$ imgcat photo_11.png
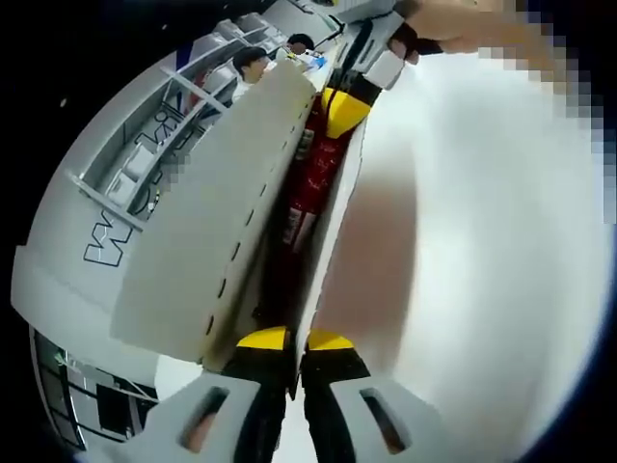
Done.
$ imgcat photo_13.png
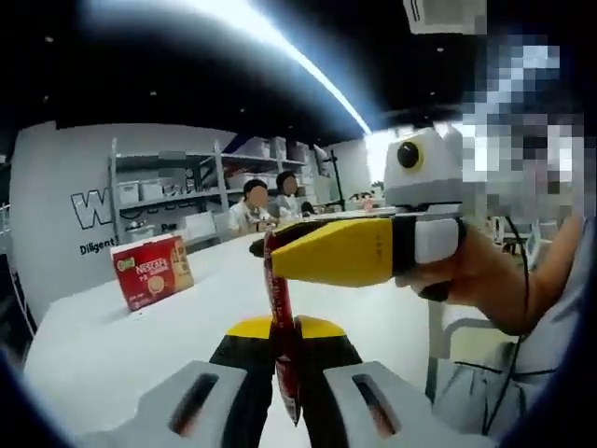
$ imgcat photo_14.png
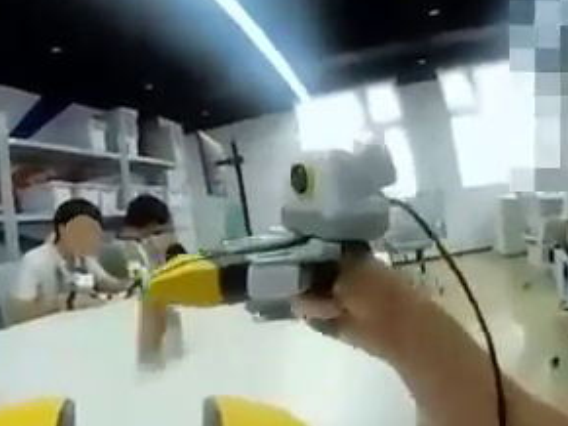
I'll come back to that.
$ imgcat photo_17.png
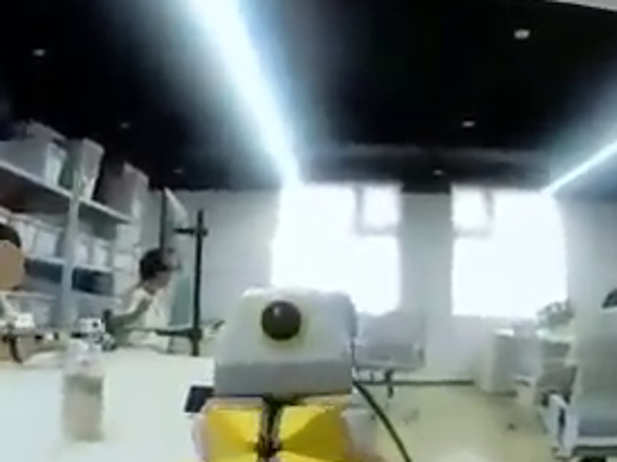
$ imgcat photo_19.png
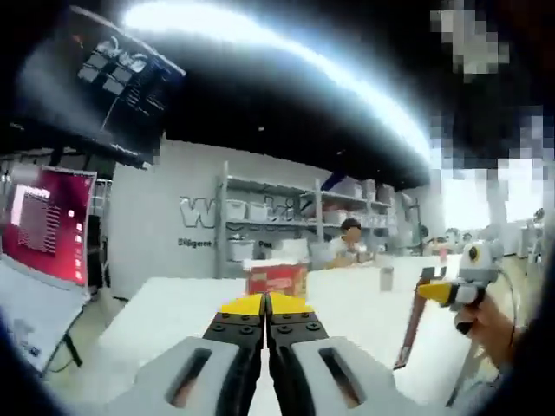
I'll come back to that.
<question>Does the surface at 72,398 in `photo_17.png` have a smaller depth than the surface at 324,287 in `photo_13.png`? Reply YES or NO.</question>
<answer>NO.</answer>
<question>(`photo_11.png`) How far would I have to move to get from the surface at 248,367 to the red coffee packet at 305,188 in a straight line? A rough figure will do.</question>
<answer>About 13 cm.</answer>
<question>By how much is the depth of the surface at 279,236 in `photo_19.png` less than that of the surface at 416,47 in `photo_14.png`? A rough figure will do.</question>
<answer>141 cm.</answer>
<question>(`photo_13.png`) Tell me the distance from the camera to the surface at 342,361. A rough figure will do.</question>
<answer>About 6 cm.</answer>
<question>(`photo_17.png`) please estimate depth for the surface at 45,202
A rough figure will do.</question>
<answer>About 349 cm.</answer>
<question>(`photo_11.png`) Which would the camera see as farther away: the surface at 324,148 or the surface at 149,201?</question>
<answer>The surface at 149,201.</answer>
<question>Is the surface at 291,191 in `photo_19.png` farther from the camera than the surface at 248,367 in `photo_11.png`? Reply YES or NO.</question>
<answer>YES.</answer>
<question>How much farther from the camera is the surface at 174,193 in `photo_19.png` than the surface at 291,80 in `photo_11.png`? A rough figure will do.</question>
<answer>232 cm.</answer>
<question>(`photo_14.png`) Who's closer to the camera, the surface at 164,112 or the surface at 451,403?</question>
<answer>The surface at 451,403.</answer>
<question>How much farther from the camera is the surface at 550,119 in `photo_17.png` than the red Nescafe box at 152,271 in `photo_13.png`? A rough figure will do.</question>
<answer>337 cm.</answer>
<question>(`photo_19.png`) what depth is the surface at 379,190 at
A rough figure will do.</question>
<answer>About 429 cm.</answer>
